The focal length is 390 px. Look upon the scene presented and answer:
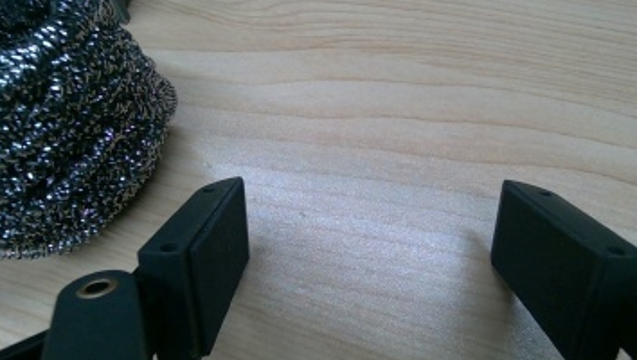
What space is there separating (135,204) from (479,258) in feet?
0.323

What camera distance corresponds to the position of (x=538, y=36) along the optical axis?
0.145 metres

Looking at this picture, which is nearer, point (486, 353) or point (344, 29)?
point (486, 353)

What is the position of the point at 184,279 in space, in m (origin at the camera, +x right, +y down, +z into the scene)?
(-0.021, 0.016, 0.063)

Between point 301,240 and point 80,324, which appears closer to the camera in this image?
point 80,324

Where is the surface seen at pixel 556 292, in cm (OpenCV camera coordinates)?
(4.4, 2.1, 6.9)

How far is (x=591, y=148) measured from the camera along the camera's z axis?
11.9 cm

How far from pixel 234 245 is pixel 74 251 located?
55mm

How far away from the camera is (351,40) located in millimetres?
147

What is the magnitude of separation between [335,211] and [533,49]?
99 mm

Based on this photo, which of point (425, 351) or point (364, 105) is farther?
point (364, 105)

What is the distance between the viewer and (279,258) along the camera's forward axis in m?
0.106

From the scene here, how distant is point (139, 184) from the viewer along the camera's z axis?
106mm

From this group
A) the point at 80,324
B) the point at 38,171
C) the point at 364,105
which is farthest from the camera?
the point at 364,105

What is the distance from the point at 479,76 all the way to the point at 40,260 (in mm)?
146

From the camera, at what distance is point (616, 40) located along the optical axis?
142 mm

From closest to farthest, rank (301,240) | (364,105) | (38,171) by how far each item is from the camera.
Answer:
(38,171)
(301,240)
(364,105)

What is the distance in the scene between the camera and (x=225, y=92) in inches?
5.34

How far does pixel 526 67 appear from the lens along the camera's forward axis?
5.41 inches

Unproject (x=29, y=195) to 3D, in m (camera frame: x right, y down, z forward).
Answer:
(-0.062, 0.003, 0.087)

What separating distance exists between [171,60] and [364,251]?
98 mm

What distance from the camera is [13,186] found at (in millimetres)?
84

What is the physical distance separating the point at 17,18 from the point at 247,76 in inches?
2.71
